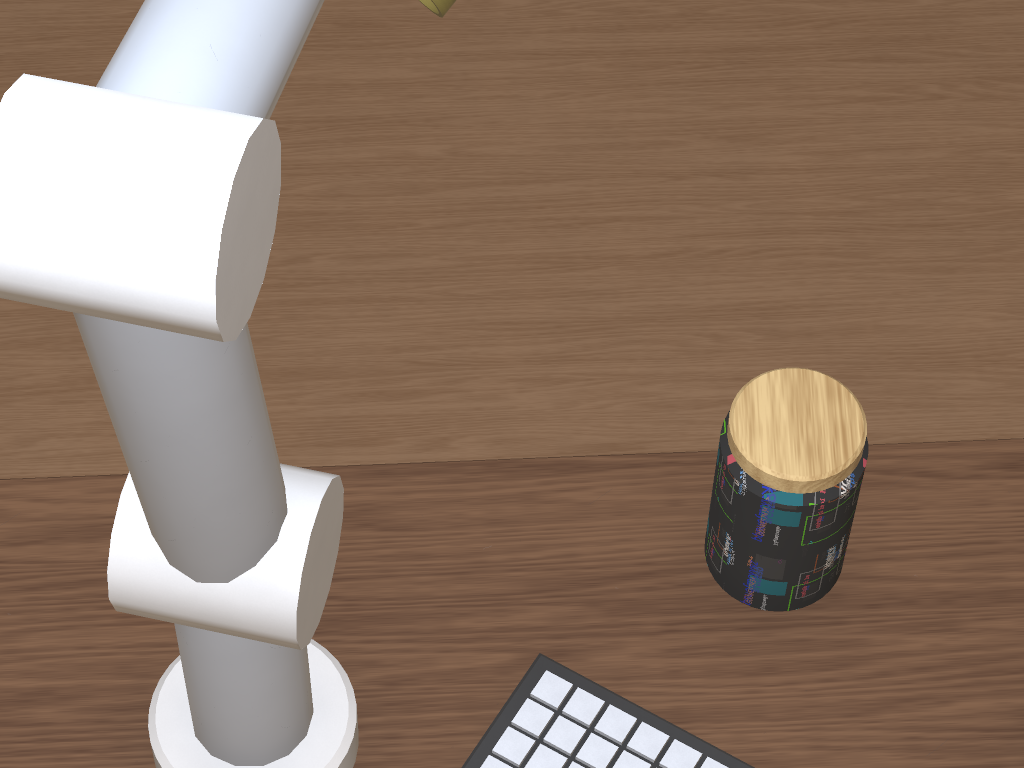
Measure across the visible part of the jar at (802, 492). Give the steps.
Physical size ≈ 7.4 cm
Endpoints: (715, 473), (856, 505)
Apparent size = √((856 - 715)² + (505 - 473)²) = 145 px
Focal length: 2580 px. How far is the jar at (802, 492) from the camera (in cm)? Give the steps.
Distance from the camera = focal length × physical size / apparent size = 2580 × 7.4 / 145 = 131.7 cm
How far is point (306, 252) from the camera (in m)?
2.552
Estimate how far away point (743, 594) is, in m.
1.365
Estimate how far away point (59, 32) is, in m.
2.717
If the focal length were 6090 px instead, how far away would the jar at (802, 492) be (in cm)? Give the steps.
Distance from the camera = focal length × physical size / apparent size = 6090 × 7.4 / 145 = 310.8 cm
